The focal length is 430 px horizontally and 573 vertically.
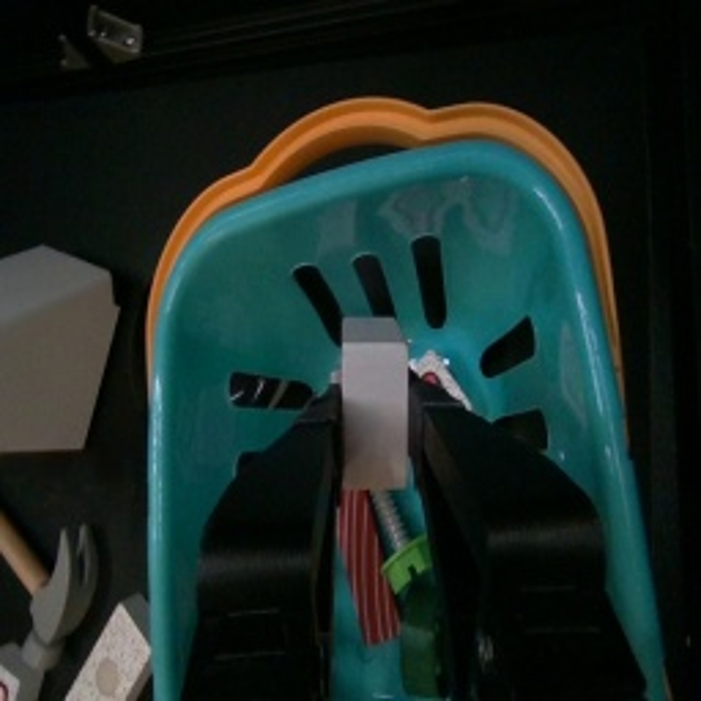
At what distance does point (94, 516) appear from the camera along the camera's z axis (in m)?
0.321

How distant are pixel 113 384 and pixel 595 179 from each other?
347mm

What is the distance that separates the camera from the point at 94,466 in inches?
12.83

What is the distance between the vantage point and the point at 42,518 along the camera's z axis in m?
0.335

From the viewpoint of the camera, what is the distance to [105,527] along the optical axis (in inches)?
12.50

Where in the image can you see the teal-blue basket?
(381, 305)

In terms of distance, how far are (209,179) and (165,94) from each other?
6.8cm

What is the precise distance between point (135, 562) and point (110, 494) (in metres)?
0.043

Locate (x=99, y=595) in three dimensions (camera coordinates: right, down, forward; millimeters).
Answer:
(-187, 137, 314)

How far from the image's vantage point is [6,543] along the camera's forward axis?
0.327 metres

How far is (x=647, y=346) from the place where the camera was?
236mm

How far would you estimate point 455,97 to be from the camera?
0.885ft

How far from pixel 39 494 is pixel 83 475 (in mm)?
45

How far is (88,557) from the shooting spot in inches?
12.27

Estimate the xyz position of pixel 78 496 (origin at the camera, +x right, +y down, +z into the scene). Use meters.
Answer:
(-0.211, 0.086, 0.327)
